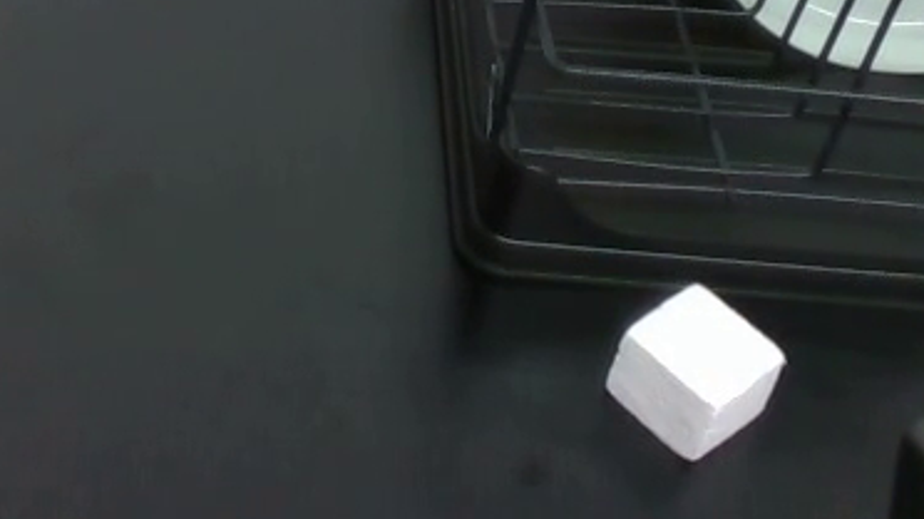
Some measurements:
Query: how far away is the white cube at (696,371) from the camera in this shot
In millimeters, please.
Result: ~436 millimeters
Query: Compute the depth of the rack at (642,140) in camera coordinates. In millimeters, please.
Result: ~529 millimeters
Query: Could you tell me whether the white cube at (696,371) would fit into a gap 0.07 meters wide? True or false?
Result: True
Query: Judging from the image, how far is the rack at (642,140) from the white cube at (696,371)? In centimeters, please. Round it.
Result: ~12 centimeters
